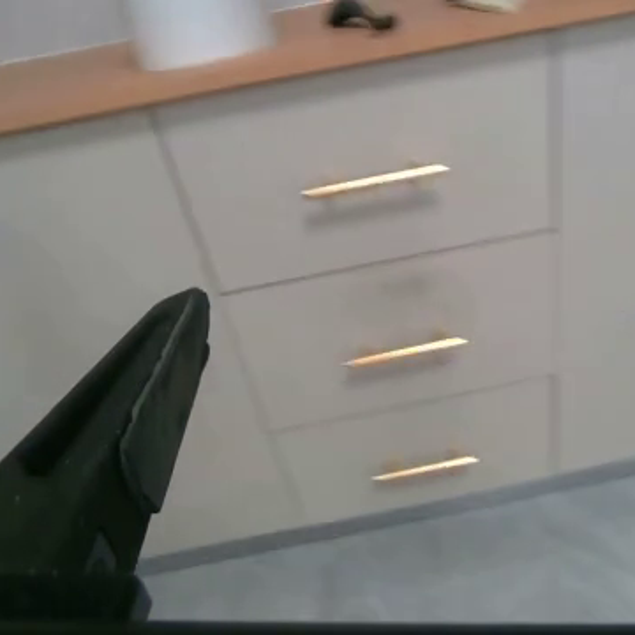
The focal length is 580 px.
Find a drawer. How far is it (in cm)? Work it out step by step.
Pixel: (447, 108)
Edges: (189, 199), (546, 130)
Size in the image = √((546 − 189)² + (199 − 130)²) = 364 px
Real size ≈ 38.8 cm
Distance = focal length × real size / size in the image = 580 × 38.8 / 364 = 61.8 cm
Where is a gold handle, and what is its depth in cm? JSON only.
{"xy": [418, 173], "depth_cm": 61.1}
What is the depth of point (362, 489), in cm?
89.8
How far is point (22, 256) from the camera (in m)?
0.611
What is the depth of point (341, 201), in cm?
63.1
